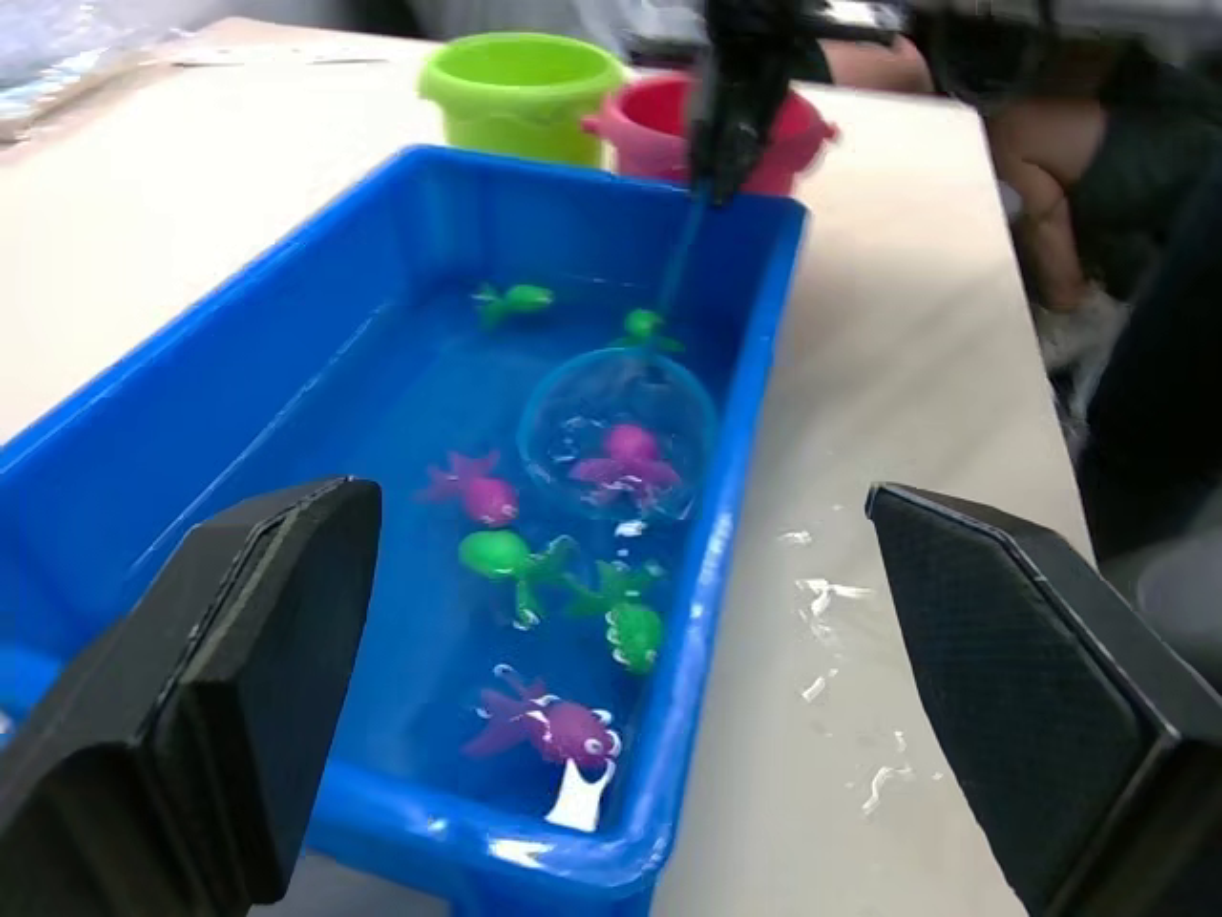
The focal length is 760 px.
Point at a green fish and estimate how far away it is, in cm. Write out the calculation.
Pixel: (524, 297)
Opposite edges: (477, 310), (540, 288)
Span in the image = √((540 − 477)² + (310 − 288)²) = 67 px
Physical span ≈ 3.4 cm
Depth = focal length × physical span / span in the image = 760 × 3.4 / 67 = 38.6 cm
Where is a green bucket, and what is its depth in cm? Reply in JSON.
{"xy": [516, 94], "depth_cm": 37.5}
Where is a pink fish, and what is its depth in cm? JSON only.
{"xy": [489, 497], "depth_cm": 26.5}
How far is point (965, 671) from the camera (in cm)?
7.6
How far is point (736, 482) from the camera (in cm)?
20.5
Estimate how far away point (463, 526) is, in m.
0.26
